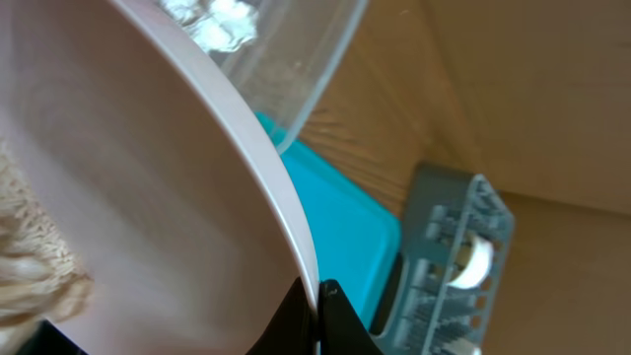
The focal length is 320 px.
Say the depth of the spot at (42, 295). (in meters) 0.197
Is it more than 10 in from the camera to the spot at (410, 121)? Yes
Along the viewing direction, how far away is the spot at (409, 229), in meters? 0.567
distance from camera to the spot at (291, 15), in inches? 11.9
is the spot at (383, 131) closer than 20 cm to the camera No
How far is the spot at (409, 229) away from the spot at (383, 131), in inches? 7.8
